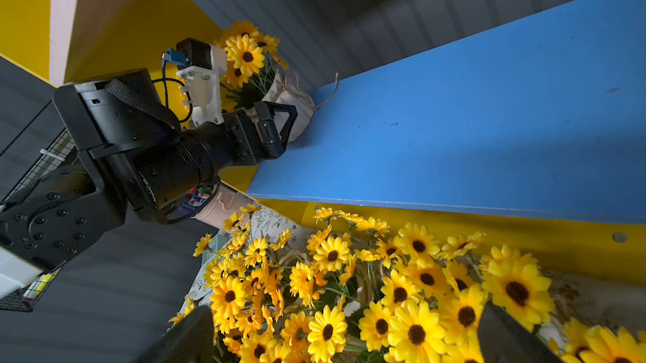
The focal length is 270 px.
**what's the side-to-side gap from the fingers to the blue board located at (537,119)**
Right 15.0 centimeters.

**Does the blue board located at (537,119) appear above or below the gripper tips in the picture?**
Above.

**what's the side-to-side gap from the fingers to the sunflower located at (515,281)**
Right 10.1 centimeters.

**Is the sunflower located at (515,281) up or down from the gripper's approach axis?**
Down.

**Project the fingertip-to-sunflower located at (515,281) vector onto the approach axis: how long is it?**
6.0 centimeters.

